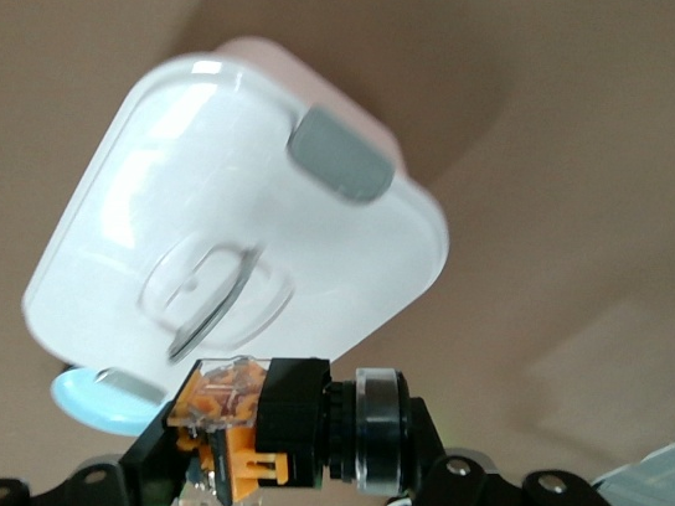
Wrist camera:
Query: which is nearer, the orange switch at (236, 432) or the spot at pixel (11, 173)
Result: The orange switch at (236, 432)
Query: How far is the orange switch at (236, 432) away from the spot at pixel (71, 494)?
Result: About 3.9 cm
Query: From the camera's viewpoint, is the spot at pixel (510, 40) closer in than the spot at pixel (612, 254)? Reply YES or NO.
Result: YES
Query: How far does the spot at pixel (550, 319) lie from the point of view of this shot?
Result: About 58.7 cm
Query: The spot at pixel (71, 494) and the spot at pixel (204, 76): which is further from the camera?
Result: The spot at pixel (204, 76)
